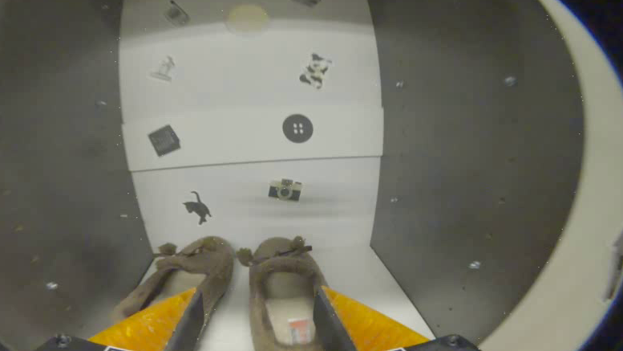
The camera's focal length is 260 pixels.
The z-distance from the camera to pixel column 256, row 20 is 281 mm.
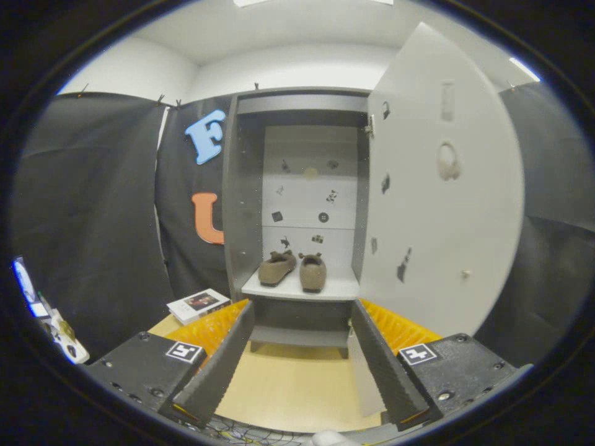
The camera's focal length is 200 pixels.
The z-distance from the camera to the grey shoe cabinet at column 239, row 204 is 558 mm.
